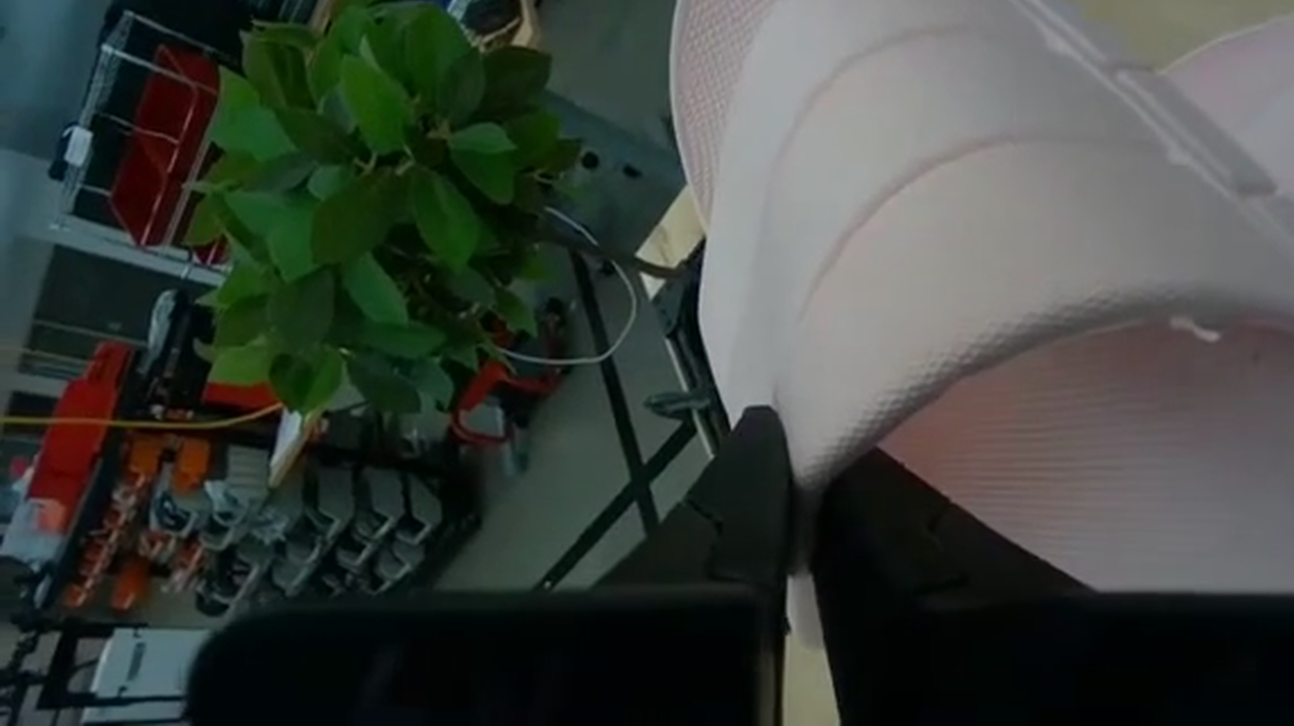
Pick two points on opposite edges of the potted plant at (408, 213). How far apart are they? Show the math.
Real size ≈ 17.4 cm
Edges: (213, 163), (539, 248)
Size in pixels = sqrt((539 - 213)^2 + (248 - 163)^2) = 337 px
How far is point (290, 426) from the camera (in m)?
2.43
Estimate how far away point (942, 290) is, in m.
0.08
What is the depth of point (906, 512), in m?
0.07
